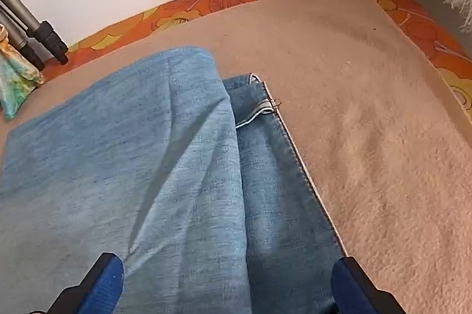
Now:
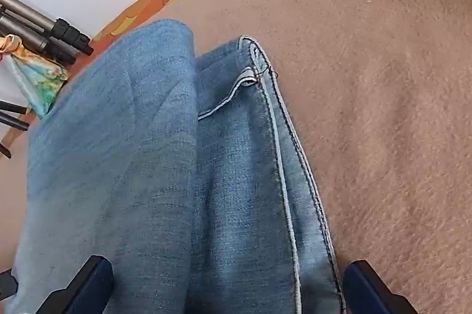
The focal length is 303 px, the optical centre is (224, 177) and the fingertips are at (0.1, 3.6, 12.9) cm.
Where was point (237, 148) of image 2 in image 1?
[260, 158]
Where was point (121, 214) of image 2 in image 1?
[168, 203]
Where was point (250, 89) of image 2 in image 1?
[267, 116]
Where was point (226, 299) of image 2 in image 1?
[269, 267]
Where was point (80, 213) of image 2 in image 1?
[100, 205]
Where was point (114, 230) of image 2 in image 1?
[159, 214]
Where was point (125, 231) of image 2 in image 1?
[176, 214]
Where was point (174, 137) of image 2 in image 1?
[224, 141]
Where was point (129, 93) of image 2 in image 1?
[166, 102]
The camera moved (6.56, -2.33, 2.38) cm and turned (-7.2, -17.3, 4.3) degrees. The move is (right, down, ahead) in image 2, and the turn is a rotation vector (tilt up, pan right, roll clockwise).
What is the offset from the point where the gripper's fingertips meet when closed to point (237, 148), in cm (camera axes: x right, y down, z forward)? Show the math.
Match in image 1: (260, 158)
Lens distortion: small
With the camera's turn undone = (260, 158) rotated by (7.2, 17.3, -4.3) degrees = (358, 109)
Parallax in x = 358 - 237 = 121 px
Pixels from centre = 358 - 224 = 134 px
Depth = (focal length × move right - pixels from centre × move ahead) / parallax = (303 × 6.56 - 134 × 2.38) / 121 = (1987.68 - 318.92) / 121 = 1668.76 / 121 = 13.8 cm
Right of the camera = (x - centre x) × depth / focal length = (237 - 224) × 13.8 / 303 = 0.6 cm
Down from the camera = (y - centre y) × depth / focal length = (148 - 177) × 13.8 / 303 = -1.3 cm
From the fingertips = (right, down, depth) - fingertips = (0.6, -1.3, 13.8) - (0.1, 3.6, 12.9) = (0.5, -4.9, 0.9) cm
Between the fingers? no
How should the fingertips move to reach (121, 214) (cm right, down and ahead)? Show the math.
Match in image 1: (168, 203)
Lens distortion: small
With the camera's turn undone = (168, 203) rotated by (7.2, 17.3, -4.3) degrees = (261, 165)
Parallax in x = 261 - 121 = 140 px
Pixels from centre = 261 - 224 = 37 px
Depth = (focal length × move right - pixels from centre × move ahead) / parallax = (303 × 6.56 - 37 × 2.38) / 140 = (1987.68 - 88.06) / 140 = 1899.62 / 140 = 13.6 cm
Right of the camera ≈ -4.9 cm
Down from the camera ≈ 1.8 cm
From the fingertips = (right, down, depth) - fingertips = (-4.9, 1.8, 13.6) - (0.1, 3.6, 12.9) = (-5.0, -1.8, 0.7) cm
Between the fingers? maybe
